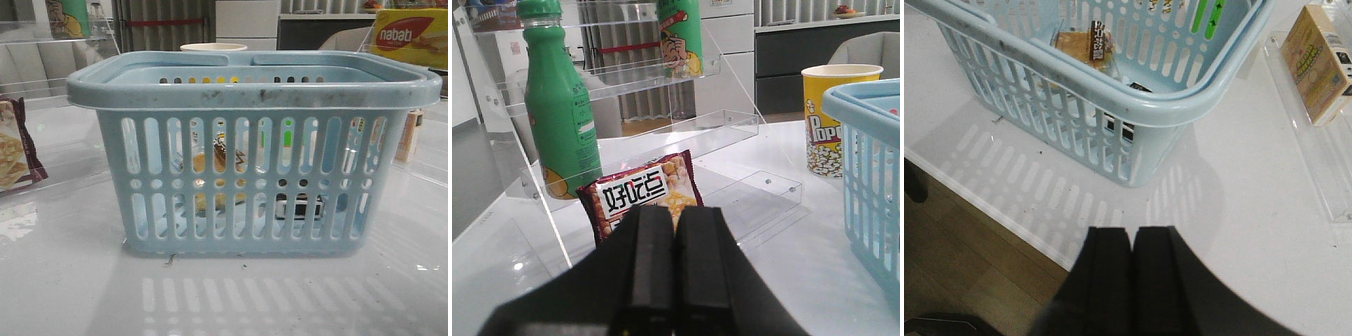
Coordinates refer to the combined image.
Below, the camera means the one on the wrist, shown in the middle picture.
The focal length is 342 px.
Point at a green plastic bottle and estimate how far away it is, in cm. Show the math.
Location: (560, 105)
Edges: (526, 103), (588, 91)
Size in the image = sqrt((588 - 526)^2 + (103 - 91)^2) = 63 px
True size ≈ 6.4 cm
Depth = focal length * true size / size in the image = 342 * 6.4 / 63 = 34.7 cm
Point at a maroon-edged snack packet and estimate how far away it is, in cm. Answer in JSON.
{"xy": [642, 196], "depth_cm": 37.1}
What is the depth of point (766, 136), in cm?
84.0
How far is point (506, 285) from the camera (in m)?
0.410
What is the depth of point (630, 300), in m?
0.070
